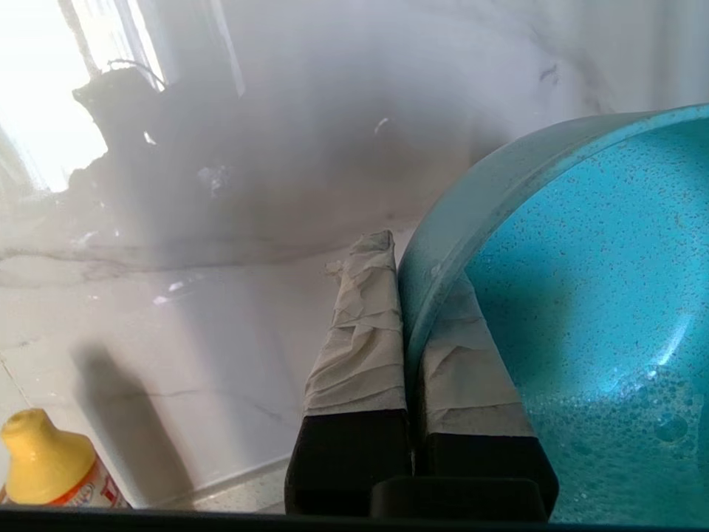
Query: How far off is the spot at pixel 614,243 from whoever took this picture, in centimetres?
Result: 14.4 centimetres
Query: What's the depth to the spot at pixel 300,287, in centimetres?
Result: 42.2 centimetres
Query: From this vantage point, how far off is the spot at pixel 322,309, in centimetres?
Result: 43.6 centimetres
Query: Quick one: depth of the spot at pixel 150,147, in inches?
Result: 13.6 inches
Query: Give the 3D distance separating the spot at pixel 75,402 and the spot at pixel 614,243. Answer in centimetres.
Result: 42.4 centimetres
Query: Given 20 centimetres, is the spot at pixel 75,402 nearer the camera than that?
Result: no
